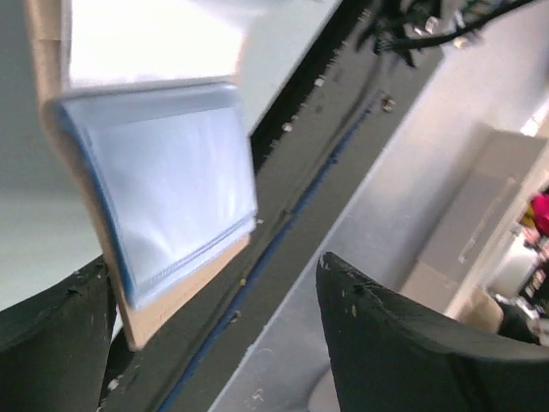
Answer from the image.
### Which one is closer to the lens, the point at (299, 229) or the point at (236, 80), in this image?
The point at (236, 80)

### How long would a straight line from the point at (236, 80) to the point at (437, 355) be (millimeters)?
160 millimeters

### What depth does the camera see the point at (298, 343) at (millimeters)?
408 millimeters

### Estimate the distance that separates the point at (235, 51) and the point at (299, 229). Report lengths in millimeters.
150 millimeters

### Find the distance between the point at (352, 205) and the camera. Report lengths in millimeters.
352 millimeters

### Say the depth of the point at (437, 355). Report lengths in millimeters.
70 millimeters

